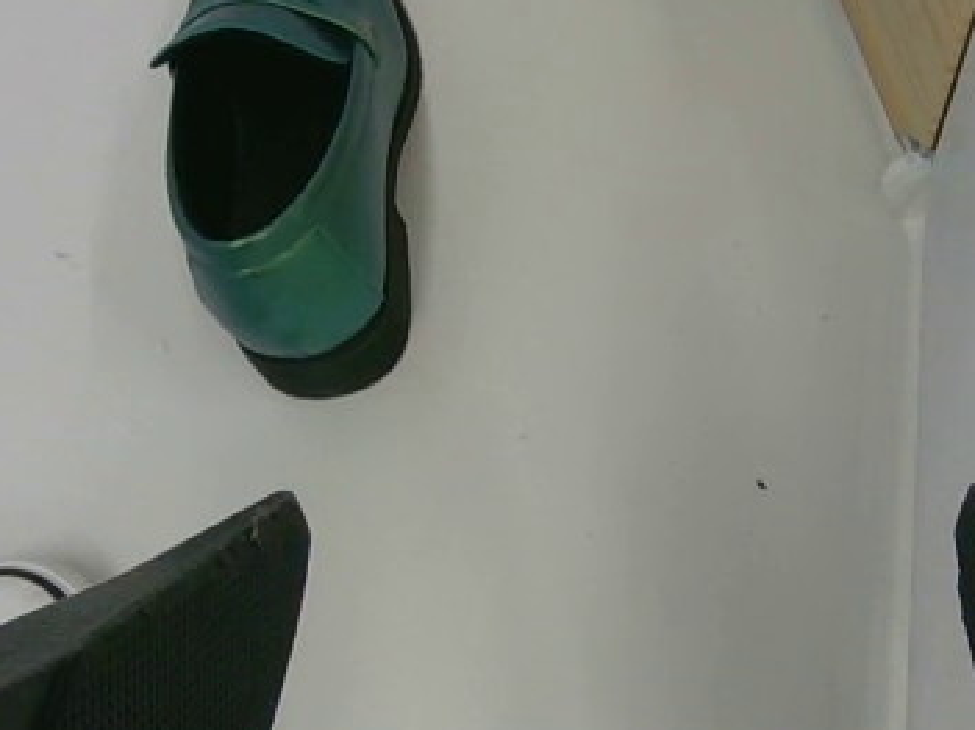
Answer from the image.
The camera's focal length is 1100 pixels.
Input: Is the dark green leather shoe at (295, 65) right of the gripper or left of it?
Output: I'm going with left.
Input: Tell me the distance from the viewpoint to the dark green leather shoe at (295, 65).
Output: About 47.5 centimetres.
